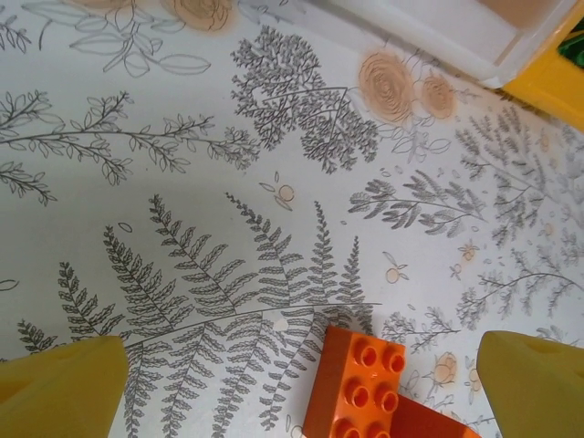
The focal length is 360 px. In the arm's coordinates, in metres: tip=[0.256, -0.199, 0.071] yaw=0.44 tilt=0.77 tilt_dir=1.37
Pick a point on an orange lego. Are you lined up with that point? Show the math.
Orange lego: pixel (353, 399)
Spot straight below the gripper: (229, 322)
Error right in the image: about 0.045 m
Error up in the image: about -0.031 m
Image right, in the arm's axes = (cos(yaw), sin(yaw)) = (cos(0.44), sin(0.44)) = (0.905, 0.426)
Image up, in the arm's axes = (-sin(yaw), cos(yaw)) = (-0.426, 0.905)
Move = error right * image right + error up * image up = 0.045 * (0.905, 0.426) + (-0.031) * (-0.426, 0.905) = (0.054, -0.009) m
Target = tip + move = (0.256, -0.199) + (0.054, -0.009) = (0.310, -0.208) m
Distance to move = sqrt(0.054^2 + (-0.009)^2) = 0.055 m
Lined up (within 0.02 m)? 0.055 >= 0.02, so no
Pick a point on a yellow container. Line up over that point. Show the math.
Yellow container: pixel (550, 84)
Spot straight below the gripper: (229, 322)
Error right in the image: about 0.181 m
Error up in the image: about 0.128 m
Image right, in the arm's axes = (cos(yaw), sin(yaw)) = (cos(0.44), sin(0.44)) = (0.905, 0.426)
Image up, in the arm's axes = (-sin(yaw), cos(yaw)) = (-0.426, 0.905)
Move = error right * image right + error up * image up = 0.181 * (0.905, 0.426) + 0.128 * (-0.426, 0.905) = (0.109, 0.193) m
Target = tip + move = (0.256, -0.199) + (0.109, 0.193) = (0.365, -0.006) m
Distance to move = sqrt(0.109^2 + 0.193^2) = 0.222 m
Lined up to begin with (within 0.02 m)? 0.222 >= 0.02, so no
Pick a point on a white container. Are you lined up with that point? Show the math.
White container: pixel (487, 38)
Spot straight below the gripper: (229, 322)
Error right in the image: about 0.120 m
Error up in the image: about 0.138 m
Image right, in the arm's axes = (cos(yaw), sin(yaw)) = (cos(0.44), sin(0.44)) = (0.905, 0.426)
Image up, in the arm's axes = (-sin(yaw), cos(yaw)) = (-0.426, 0.905)
Move = error right * image right + error up * image up = 0.120 * (0.905, 0.426) + 0.138 * (-0.426, 0.905) = (0.050, 0.176) m
Target = tip + move = (0.256, -0.199) + (0.050, 0.176) = (0.306, -0.023) m
Distance to move = sqrt(0.050^2 + 0.176^2) = 0.183 m
Lined up (within 0.02 m)? 0.183 >= 0.02, so no
